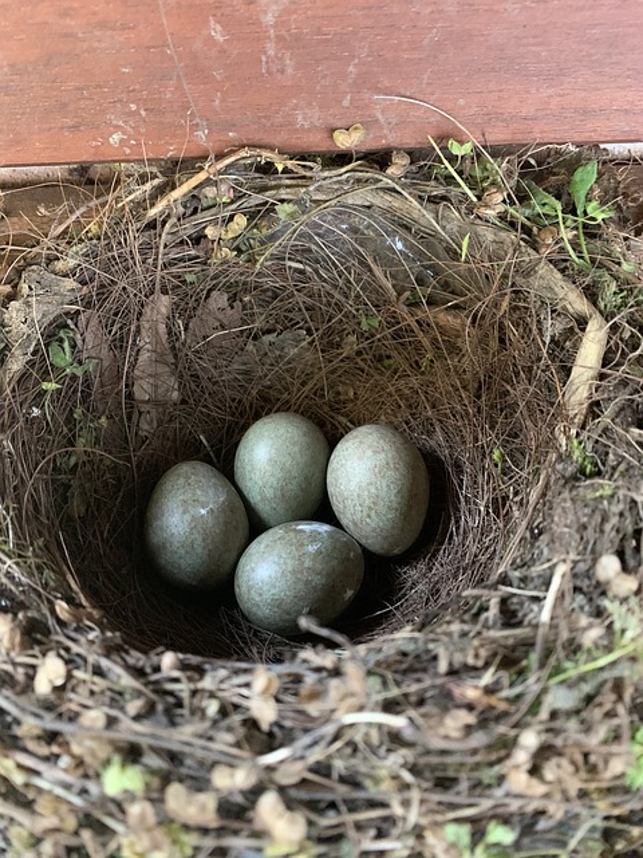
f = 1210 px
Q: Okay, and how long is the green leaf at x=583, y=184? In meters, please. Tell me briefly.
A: Estimated 0.012 m.
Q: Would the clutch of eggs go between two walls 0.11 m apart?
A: Yes
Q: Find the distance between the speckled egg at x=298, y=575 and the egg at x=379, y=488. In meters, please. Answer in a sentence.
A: That's roughly 0.026 m.
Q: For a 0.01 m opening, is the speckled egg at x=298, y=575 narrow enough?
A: No
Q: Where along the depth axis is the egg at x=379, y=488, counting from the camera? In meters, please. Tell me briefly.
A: Around 0.257 m.
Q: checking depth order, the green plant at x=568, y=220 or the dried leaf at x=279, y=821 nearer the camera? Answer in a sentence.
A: I'd say the dried leaf.
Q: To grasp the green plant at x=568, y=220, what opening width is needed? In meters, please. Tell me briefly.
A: The green plant at x=568, y=220: about 0.021 m.
